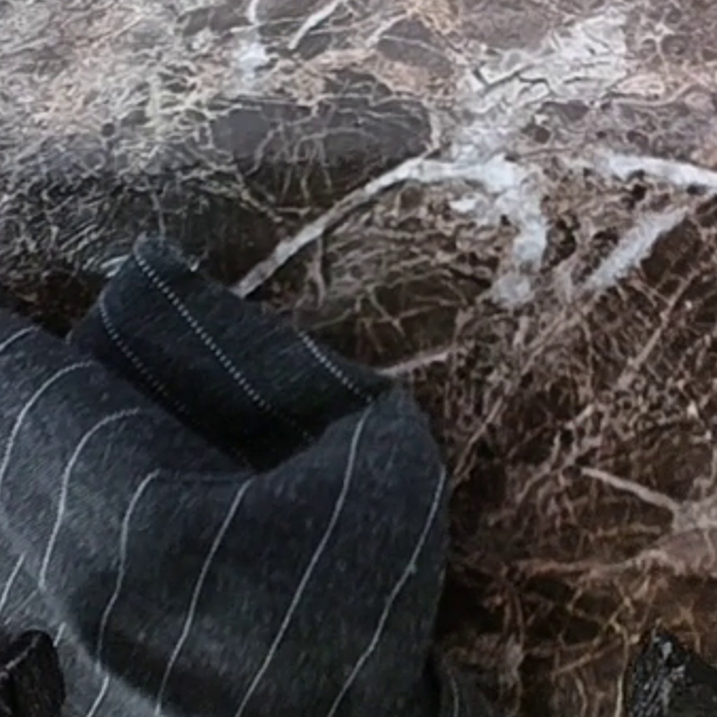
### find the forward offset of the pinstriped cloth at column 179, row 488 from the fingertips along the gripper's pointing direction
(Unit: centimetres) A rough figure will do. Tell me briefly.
It's 1 centimeter.

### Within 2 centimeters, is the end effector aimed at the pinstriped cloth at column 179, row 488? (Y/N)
N

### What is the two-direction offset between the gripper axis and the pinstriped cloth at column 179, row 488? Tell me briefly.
It's 2.2 centimeters to the left and 2.6 centimeters up.

